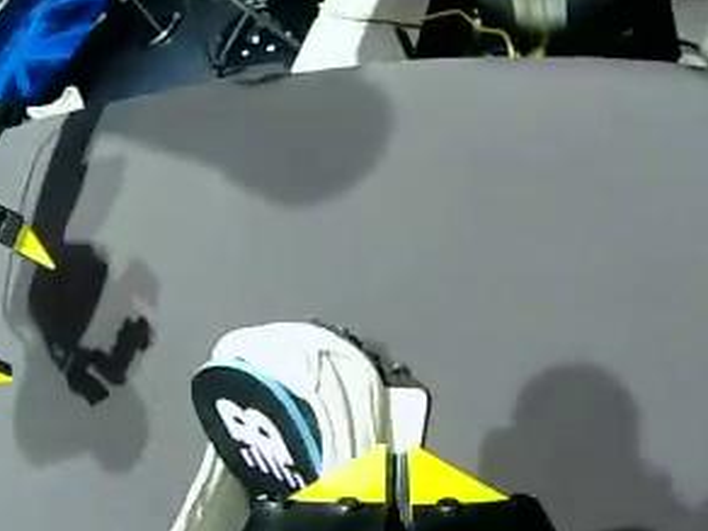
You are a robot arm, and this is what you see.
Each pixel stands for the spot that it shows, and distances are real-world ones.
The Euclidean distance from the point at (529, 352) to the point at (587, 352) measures 3.5 cm.
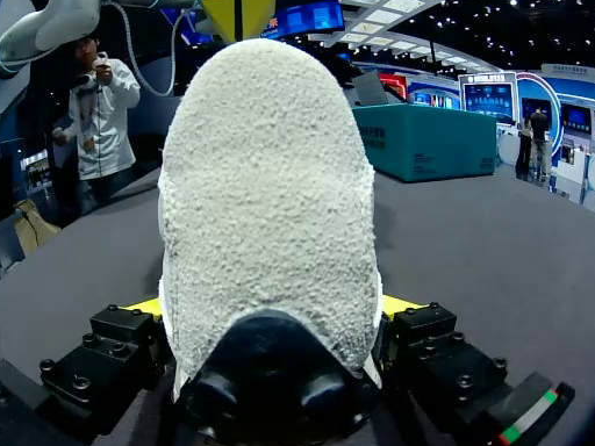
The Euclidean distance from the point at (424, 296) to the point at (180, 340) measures 15.2 cm.
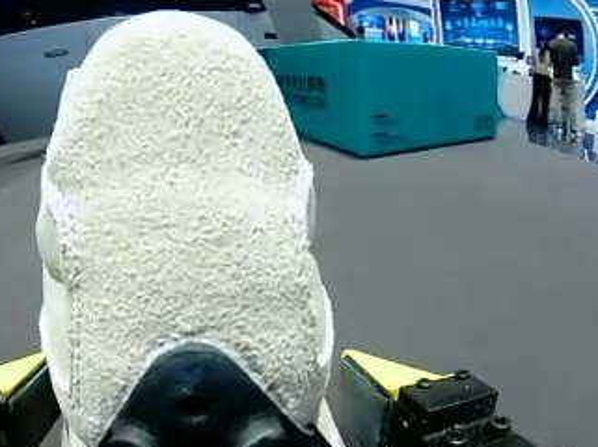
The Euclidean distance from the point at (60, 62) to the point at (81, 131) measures 258.6 cm.
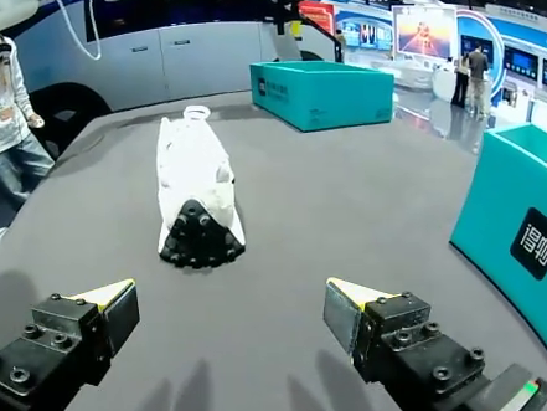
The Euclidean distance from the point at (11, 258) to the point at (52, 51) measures 270.5 cm.
